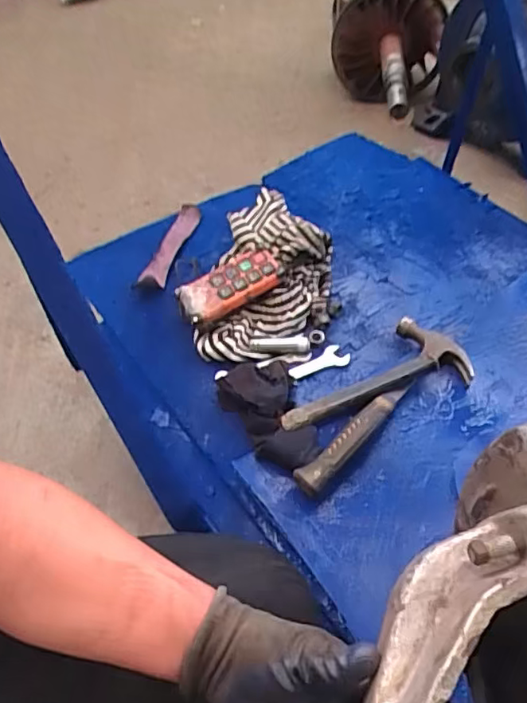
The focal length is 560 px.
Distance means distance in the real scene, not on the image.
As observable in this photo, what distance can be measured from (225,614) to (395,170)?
90.0 centimetres

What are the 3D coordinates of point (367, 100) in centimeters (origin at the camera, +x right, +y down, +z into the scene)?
(31.5, -75.9, 170.3)

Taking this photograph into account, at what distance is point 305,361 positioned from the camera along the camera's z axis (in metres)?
0.816

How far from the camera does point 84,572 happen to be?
41.3cm

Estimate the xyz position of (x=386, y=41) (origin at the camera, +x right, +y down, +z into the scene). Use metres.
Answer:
(0.325, -0.818, 1.485)

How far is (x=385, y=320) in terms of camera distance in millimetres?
862

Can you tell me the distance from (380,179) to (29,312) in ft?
2.480

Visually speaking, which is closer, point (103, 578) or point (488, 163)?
point (103, 578)

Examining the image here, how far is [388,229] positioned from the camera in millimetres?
982

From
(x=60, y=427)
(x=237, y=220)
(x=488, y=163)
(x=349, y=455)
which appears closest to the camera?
(x=349, y=455)

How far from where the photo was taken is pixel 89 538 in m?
0.429

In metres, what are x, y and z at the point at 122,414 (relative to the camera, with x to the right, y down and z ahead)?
(-0.168, 0.075, 0.669)

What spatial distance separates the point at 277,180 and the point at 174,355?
0.461 m

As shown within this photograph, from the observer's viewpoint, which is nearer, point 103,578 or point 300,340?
point 103,578

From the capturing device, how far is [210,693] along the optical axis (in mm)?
407

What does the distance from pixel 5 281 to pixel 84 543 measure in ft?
3.157

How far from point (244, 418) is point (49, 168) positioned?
1.058 meters

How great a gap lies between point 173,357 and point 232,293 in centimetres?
13.0

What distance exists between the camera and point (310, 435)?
719mm

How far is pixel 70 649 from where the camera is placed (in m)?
0.416

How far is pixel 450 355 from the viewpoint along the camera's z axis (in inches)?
31.13

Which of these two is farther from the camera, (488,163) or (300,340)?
(488,163)

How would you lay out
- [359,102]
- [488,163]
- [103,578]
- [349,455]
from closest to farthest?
[103,578]
[349,455]
[488,163]
[359,102]
